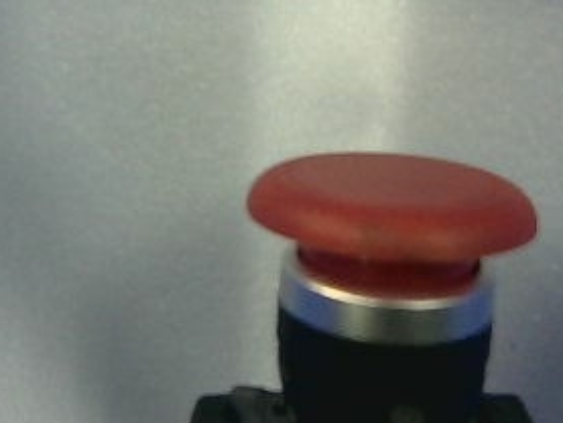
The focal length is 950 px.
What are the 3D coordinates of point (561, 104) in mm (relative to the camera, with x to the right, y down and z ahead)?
(48, -18, 160)

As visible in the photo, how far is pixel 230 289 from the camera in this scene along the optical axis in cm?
17.0

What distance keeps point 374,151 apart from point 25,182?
0.060 metres

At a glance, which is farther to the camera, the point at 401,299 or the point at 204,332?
the point at 204,332

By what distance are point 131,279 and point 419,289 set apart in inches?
2.31

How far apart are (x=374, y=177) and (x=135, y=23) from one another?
0.047 meters

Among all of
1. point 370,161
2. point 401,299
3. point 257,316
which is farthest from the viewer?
point 257,316

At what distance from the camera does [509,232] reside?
5.48 inches

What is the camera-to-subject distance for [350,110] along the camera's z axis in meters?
0.160

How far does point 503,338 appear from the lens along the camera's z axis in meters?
0.174

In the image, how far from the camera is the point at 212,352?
0.571 ft

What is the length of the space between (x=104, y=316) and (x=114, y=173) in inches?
1.04

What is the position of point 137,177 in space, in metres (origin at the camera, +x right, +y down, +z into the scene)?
(-0.025, -0.006, 0.162)

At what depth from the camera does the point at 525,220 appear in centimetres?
14.4

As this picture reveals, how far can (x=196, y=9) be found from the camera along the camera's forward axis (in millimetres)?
153

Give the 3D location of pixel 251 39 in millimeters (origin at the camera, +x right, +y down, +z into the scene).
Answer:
(-5, -29, 155)

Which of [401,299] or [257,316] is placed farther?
[257,316]

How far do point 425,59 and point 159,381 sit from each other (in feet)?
0.246

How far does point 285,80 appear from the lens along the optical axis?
0.158 m

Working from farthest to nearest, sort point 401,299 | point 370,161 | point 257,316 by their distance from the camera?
point 257,316
point 370,161
point 401,299

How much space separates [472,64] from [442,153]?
0.053ft

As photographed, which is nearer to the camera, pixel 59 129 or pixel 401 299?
pixel 401 299

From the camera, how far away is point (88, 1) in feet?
0.499
